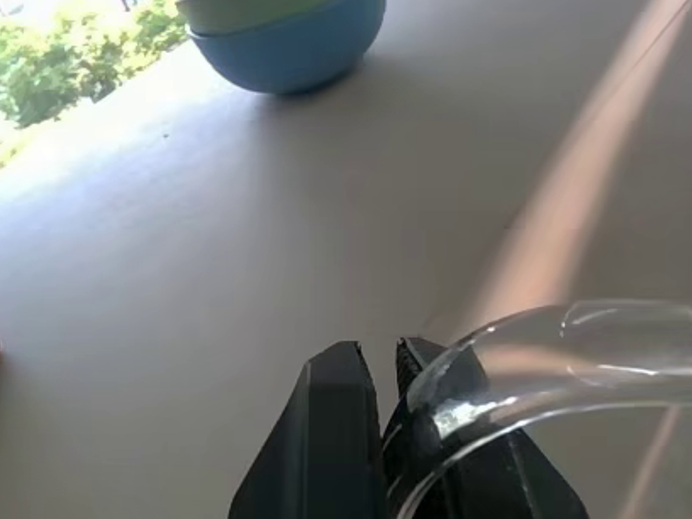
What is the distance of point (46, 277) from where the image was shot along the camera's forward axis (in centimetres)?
34.0

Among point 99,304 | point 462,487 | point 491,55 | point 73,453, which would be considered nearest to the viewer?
point 462,487

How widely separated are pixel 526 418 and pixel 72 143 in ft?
1.543

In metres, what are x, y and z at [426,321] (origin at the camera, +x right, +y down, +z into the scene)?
(0.028, 0.022, 0.236)

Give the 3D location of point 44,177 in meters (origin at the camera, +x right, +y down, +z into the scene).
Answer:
(-0.203, -0.056, 0.443)

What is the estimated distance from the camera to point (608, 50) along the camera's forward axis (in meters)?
0.354

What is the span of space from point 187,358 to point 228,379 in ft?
0.084

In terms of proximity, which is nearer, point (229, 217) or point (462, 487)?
point (462, 487)

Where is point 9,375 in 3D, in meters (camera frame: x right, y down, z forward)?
(-0.148, 0.051, 0.281)

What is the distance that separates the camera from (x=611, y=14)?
38.4cm

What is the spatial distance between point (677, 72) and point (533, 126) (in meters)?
0.070

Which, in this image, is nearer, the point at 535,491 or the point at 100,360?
the point at 535,491

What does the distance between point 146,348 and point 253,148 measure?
15.4 centimetres

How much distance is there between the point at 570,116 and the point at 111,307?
0.229 metres

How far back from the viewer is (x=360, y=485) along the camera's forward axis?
0.210 ft

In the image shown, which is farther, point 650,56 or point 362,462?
point 650,56

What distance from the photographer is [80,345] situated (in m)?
0.284

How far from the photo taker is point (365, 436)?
6.9cm

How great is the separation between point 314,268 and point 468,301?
0.071m

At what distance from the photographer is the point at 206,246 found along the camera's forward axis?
319 mm

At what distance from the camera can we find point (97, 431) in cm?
23.9

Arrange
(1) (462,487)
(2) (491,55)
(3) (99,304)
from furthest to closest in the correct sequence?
(2) (491,55) > (3) (99,304) > (1) (462,487)

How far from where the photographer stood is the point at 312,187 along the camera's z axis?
332 mm
